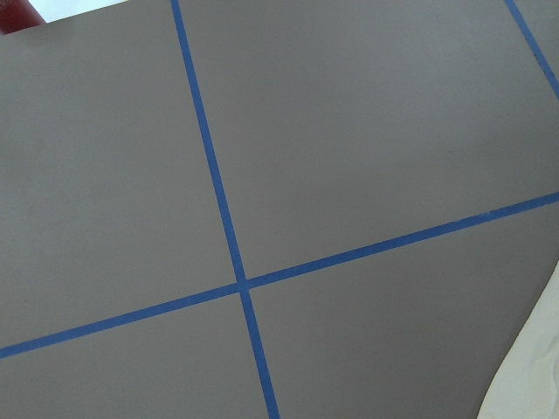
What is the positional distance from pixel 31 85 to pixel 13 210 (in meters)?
0.162

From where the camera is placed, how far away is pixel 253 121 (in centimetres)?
47.1

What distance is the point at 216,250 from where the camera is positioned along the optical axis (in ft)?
1.413

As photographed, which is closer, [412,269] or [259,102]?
[412,269]

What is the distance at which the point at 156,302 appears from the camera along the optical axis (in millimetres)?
420

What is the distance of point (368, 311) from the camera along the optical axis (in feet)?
1.328

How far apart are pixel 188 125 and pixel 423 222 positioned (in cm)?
28.5

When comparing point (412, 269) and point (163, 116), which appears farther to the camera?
point (163, 116)

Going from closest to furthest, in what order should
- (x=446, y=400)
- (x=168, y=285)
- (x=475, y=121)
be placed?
1. (x=446, y=400)
2. (x=168, y=285)
3. (x=475, y=121)

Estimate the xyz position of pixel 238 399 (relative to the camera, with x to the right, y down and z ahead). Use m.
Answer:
(-0.040, 0.180, 0.389)

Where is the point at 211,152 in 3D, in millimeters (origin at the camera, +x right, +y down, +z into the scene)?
(-78, -68, 463)

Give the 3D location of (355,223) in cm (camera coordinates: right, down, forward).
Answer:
(8.0, 1.2, 43.0)

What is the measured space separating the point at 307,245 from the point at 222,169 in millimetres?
129

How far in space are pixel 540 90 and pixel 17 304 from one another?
62.0 centimetres

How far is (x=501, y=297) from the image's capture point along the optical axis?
1.315 feet

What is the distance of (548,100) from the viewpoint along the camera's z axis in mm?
456

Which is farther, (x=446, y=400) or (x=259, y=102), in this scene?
(x=259, y=102)

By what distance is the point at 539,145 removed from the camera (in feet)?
1.449

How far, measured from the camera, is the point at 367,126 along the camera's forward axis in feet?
1.510

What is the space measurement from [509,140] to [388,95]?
5.56 inches

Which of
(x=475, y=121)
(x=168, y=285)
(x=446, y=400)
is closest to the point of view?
(x=446, y=400)

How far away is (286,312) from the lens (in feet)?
1.342

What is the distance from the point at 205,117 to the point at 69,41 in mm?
215
